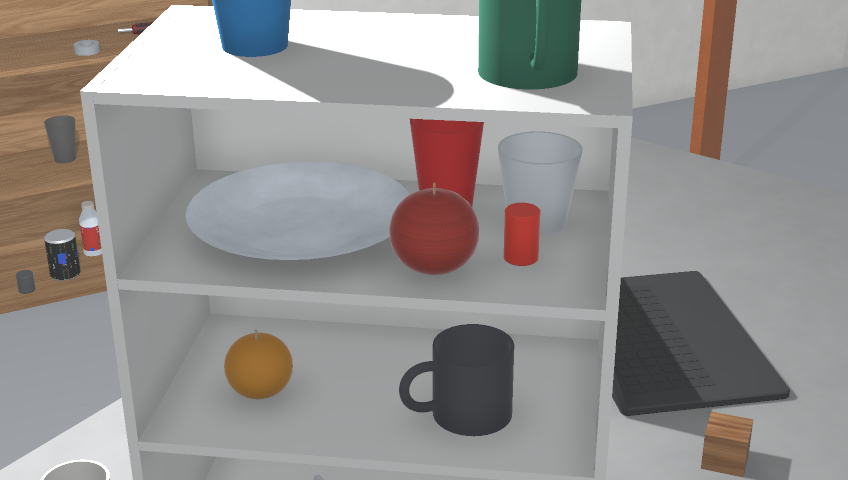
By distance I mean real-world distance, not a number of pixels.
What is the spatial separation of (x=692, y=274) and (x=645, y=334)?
0.192 meters

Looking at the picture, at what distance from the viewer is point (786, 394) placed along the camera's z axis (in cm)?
160.3

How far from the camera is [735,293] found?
184.7 cm

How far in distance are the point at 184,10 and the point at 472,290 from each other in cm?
41.3

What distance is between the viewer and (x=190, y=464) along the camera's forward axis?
1392 mm

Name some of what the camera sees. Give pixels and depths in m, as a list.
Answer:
- cylinder (521, 234): 1.142 m
- cube (726, 444): 1.456 m

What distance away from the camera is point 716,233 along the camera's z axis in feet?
6.616

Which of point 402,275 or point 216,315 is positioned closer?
point 402,275

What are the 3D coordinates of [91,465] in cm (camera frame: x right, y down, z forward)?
(-34.2, 23.2, 132.0)

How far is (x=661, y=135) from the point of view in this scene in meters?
4.007

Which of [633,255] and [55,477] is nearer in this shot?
[55,477]

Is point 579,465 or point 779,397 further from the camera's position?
point 779,397

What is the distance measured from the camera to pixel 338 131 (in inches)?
51.62

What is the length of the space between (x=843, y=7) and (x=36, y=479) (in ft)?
12.073

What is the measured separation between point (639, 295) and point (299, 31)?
79.6 centimetres

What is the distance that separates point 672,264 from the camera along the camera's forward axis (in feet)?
6.319

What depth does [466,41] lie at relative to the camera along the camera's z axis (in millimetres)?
1171

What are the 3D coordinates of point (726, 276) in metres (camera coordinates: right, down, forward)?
(0.446, 0.054, 1.892)
